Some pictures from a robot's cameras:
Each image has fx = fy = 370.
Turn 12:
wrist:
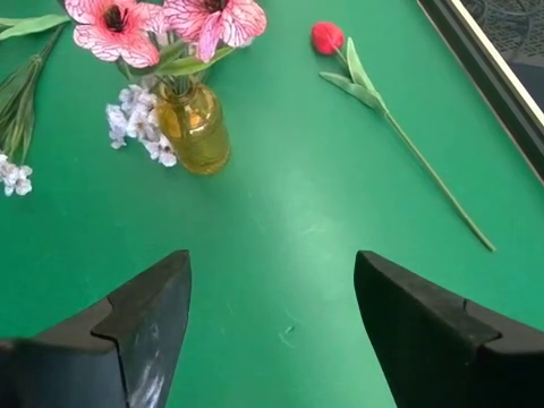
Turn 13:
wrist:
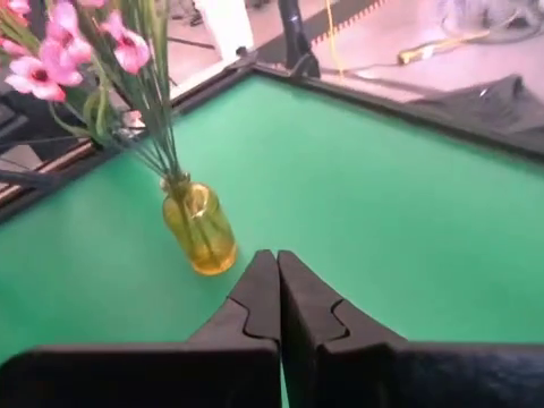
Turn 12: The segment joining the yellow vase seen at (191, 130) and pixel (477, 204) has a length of 12 in.
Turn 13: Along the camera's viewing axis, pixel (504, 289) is 14 in out.
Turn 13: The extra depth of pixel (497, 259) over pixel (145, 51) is 5 in.
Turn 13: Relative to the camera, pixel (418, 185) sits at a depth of 19 in.
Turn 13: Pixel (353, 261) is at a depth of 16 in.
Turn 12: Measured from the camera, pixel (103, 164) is 17 in away.
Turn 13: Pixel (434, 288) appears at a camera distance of 14 in.
